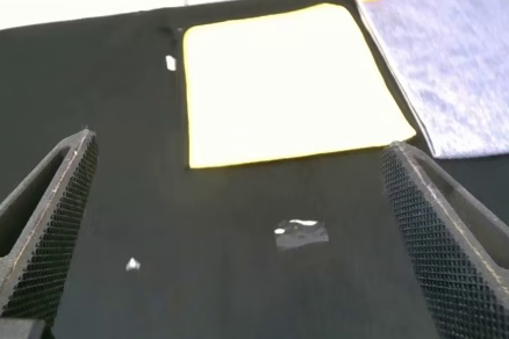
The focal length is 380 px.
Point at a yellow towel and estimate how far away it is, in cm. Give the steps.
Location: (287, 86)
Edges: (186, 97), (378, 71)
Apparent span = sqrt((378 - 186)^2 + (97 - 71)^2) = 194 px
Real span ≈ 28.8 cm
Distance = focal length * real span / apparent span = 380 * 28.8 / 194 = 56.4 cm
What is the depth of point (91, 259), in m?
0.43
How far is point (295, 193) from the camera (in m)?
0.46
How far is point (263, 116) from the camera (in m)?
0.52
